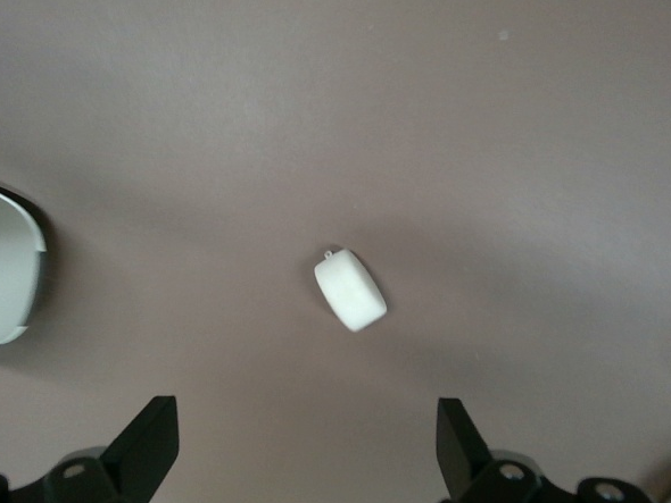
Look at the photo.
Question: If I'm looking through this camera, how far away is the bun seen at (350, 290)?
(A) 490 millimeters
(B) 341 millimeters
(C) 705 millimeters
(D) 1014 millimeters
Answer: B

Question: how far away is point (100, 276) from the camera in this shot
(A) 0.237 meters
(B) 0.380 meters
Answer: B

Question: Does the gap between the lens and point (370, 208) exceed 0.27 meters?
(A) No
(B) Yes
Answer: B

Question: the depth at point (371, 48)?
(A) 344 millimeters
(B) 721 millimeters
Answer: A

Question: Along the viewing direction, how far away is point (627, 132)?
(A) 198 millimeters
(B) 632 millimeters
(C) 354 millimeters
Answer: C

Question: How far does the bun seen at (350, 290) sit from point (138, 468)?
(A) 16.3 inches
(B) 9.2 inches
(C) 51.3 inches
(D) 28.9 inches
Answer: B

